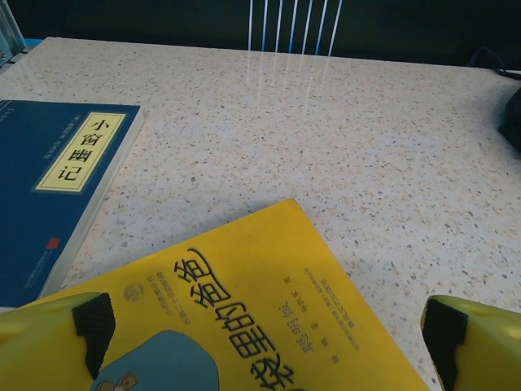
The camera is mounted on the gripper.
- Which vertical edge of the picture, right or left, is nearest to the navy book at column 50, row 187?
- Left
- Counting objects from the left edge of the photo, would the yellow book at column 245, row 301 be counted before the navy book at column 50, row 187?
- No
